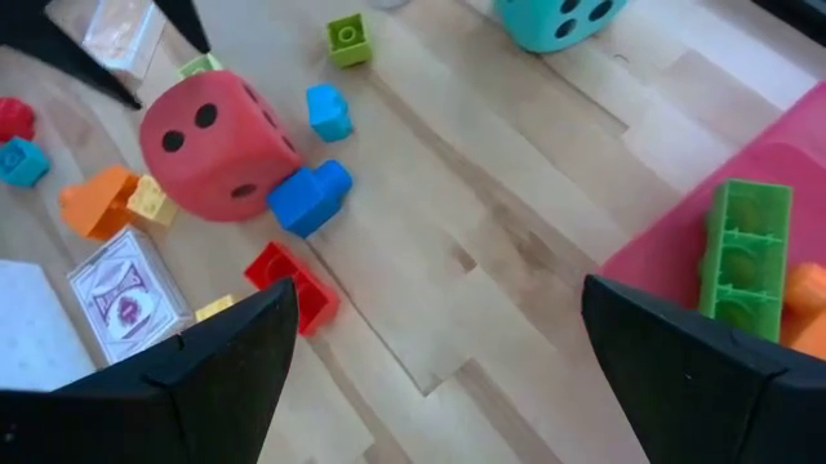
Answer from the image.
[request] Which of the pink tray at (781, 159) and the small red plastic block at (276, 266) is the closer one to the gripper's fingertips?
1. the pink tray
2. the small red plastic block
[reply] 2. the small red plastic block
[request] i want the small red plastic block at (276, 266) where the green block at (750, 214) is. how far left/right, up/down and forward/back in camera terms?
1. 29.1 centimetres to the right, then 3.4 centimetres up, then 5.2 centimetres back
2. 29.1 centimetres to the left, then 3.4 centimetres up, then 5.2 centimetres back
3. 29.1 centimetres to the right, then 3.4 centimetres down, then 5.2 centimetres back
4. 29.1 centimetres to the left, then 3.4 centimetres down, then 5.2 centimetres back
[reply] 1. 29.1 centimetres to the right, then 3.4 centimetres up, then 5.2 centimetres back
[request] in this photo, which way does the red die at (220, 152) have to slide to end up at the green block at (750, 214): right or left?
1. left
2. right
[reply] 2. right
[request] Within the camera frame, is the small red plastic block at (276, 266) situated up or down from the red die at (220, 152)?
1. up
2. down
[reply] 2. down
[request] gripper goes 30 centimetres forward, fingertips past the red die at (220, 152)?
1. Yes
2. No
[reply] 1. Yes
